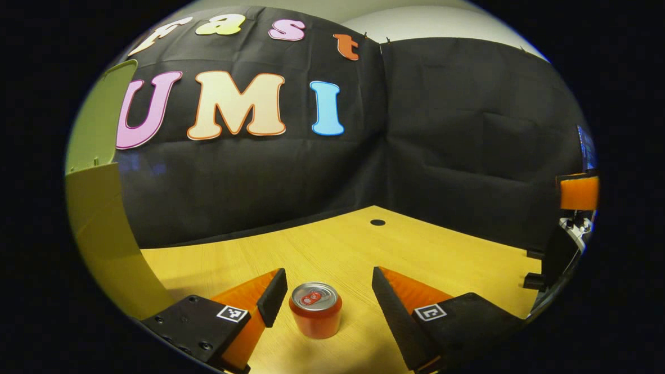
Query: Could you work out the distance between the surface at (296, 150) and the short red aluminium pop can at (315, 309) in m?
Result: Around 0.587 m.
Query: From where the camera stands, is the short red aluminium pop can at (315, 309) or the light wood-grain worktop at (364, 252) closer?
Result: The short red aluminium pop can.
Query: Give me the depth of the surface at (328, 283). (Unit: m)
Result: Around 0.308 m.
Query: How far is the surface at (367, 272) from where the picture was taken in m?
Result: Around 0.340 m.
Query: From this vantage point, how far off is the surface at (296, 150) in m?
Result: Around 0.636 m.
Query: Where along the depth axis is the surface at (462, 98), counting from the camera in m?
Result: Around 0.569 m.
